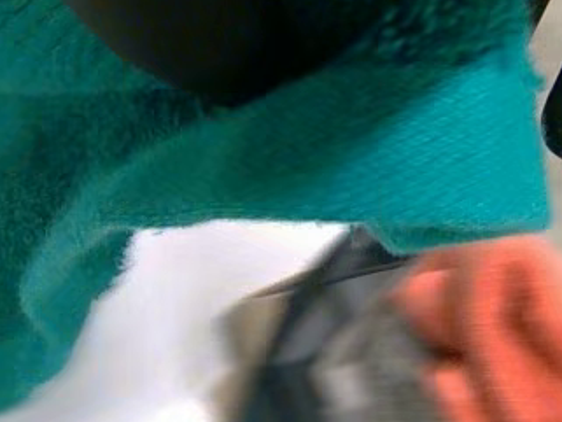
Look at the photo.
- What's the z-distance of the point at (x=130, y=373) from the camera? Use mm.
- 403 millimetres.
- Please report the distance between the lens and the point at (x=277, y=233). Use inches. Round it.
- 21 inches.
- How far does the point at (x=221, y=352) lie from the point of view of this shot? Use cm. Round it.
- 45 centimetres.
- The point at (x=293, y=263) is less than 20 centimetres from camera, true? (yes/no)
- No.
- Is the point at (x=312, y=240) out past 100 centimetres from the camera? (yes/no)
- No.
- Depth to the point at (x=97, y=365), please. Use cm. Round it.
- 39 centimetres.
